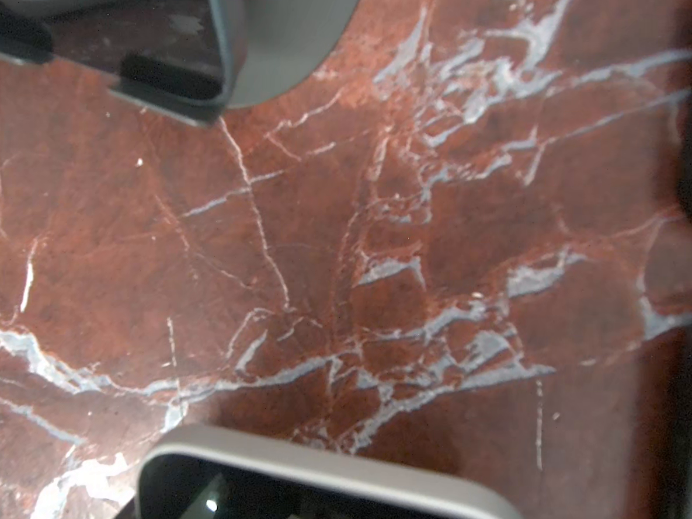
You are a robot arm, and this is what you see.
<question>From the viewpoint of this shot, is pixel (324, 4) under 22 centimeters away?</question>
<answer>Yes.</answer>
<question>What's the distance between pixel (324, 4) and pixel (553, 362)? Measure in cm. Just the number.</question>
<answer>10</answer>
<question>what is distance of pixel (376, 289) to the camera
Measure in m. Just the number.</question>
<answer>0.10</answer>
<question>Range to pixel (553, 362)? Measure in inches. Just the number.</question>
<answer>4</answer>
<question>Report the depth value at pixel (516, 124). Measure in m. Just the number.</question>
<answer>0.10</answer>
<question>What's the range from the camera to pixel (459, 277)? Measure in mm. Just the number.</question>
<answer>101</answer>
